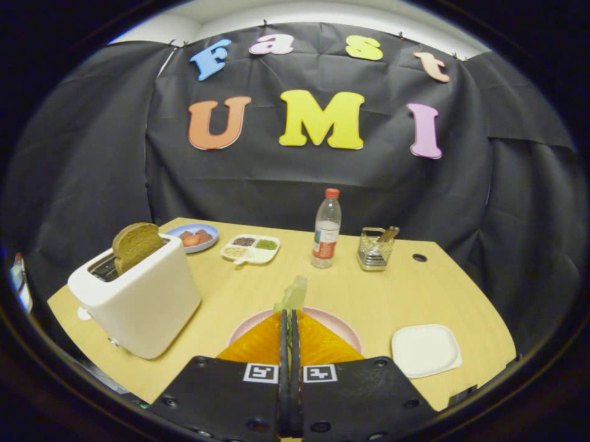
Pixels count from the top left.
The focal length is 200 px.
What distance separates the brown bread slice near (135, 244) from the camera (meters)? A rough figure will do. It's roughly 0.21 m from the lens.
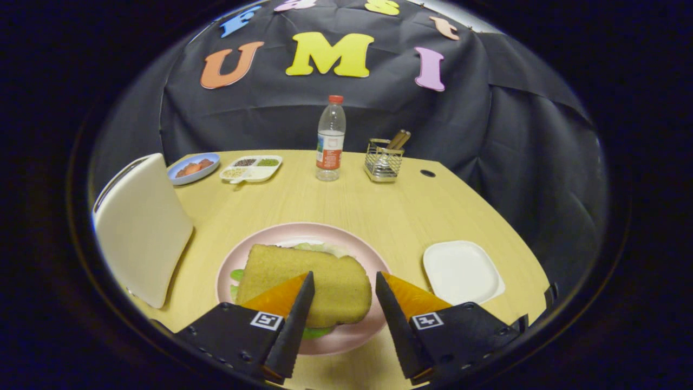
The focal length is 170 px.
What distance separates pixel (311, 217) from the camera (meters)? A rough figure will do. It's roughly 0.30 m from the lens.
